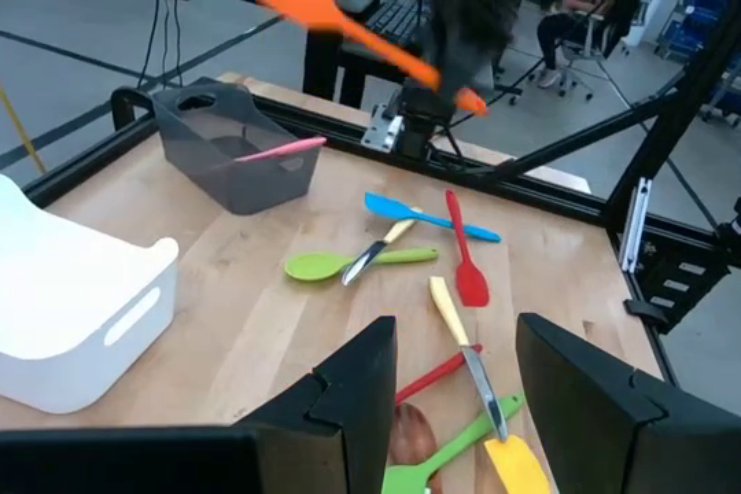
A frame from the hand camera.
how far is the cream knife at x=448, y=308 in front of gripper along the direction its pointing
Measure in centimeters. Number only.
35.0
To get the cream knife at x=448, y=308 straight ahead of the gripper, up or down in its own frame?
down
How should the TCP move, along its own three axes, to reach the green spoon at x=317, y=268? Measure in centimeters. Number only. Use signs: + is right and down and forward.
-11.7, 13.1, 36.2
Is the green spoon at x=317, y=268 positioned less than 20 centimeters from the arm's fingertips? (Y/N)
N
